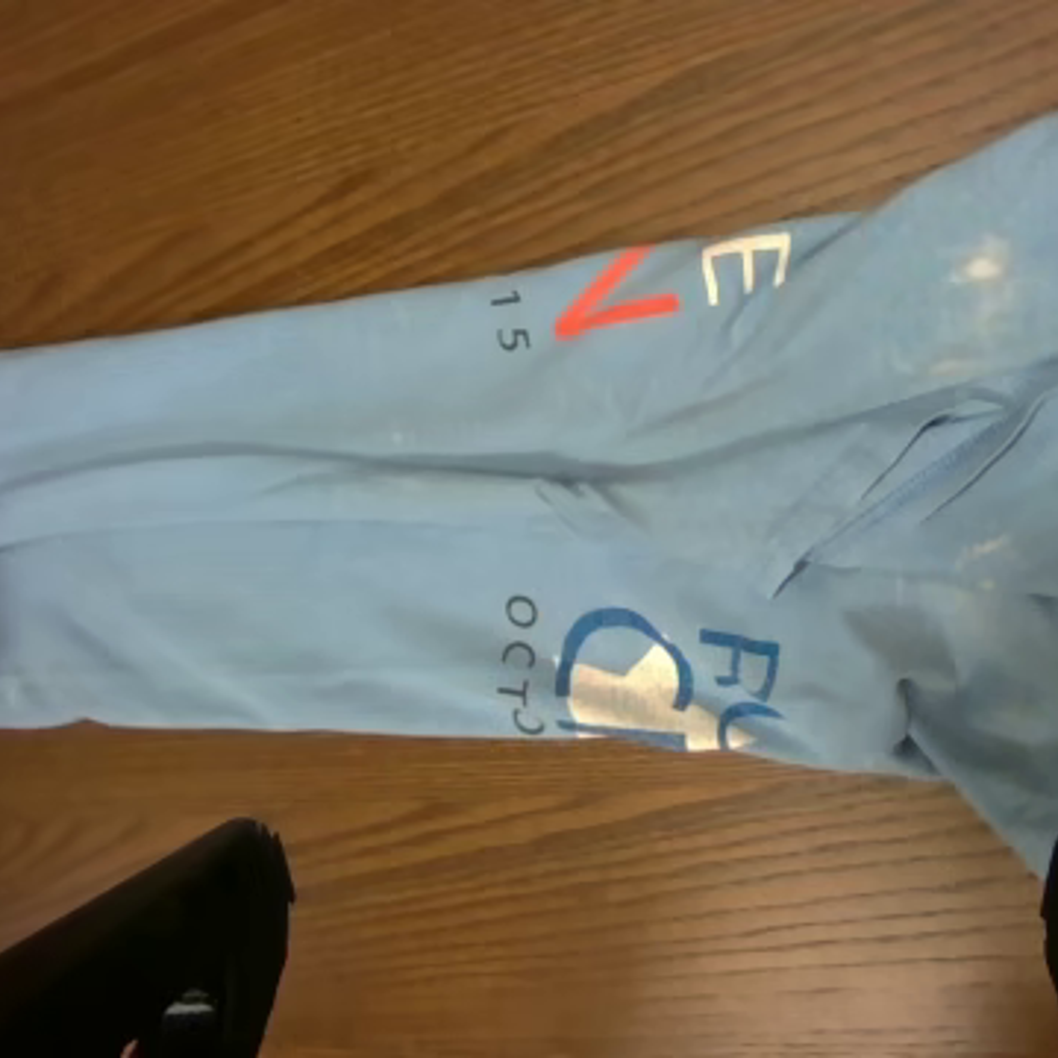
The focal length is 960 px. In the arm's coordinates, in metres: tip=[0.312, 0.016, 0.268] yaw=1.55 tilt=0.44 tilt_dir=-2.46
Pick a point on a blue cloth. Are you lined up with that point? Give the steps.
Blue cloth: at (786, 495)
Going straight down, the gripper lands at: (886, 551)
Error right in the picture ≈ -0.038 m
Error up in the picture ≈ 0.020 m
Picture right, in the arm's axes = (cos(yaw), sin(yaw)) = (cos(1.55), sin(1.55)) = (0.021, 1.000)
Picture up, in the arm's axes = (-sin(yaw), cos(yaw)) = (-1.000, 0.021)
Move = error right × picture right + error up × picture up = -0.038 × (0.021, 1.000) + 0.020 × (-1.000, 0.021) = (-0.021, -0.038) m
Target = tip + move = (0.312, 0.016) + (-0.021, -0.038) = (0.291, -0.022) m
Distance to move = √((-0.021)² + (-0.038)²) = 0.043 m
Lined up (within 0.02 m)? 0.043 ≥ 0.02, so no
